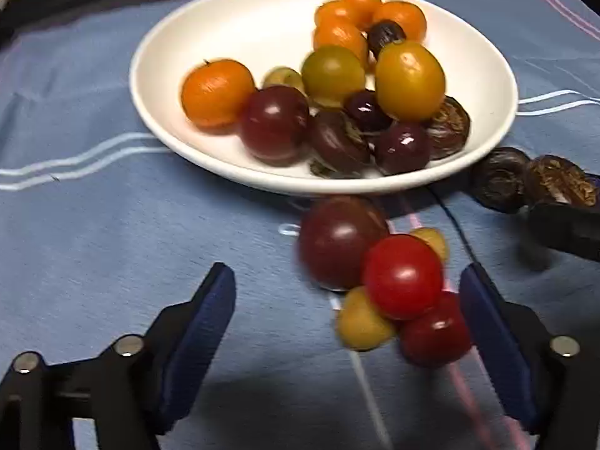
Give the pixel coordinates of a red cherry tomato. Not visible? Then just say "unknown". (404, 276)
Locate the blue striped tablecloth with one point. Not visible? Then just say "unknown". (57, 237)
